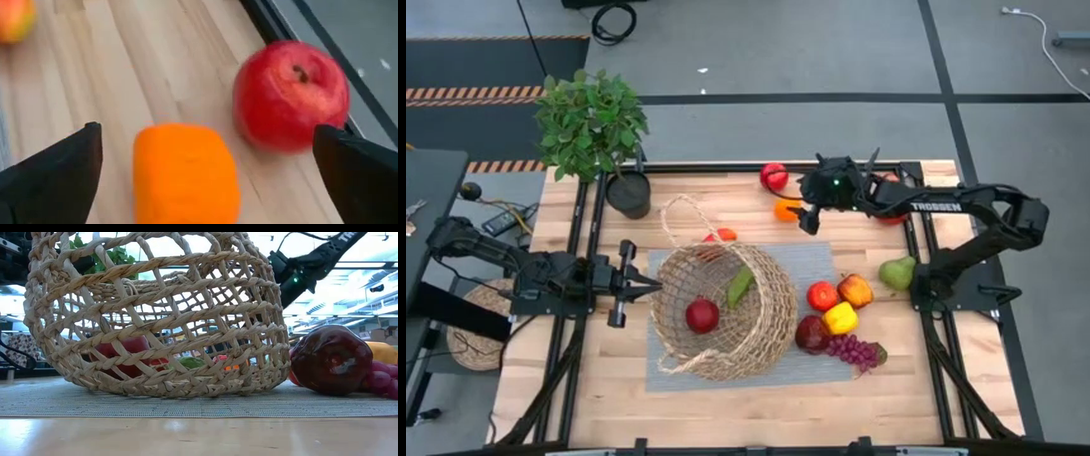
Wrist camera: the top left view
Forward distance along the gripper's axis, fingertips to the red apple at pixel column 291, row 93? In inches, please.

Approx. 3.6 in

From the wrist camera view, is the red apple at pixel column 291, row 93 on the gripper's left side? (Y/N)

N

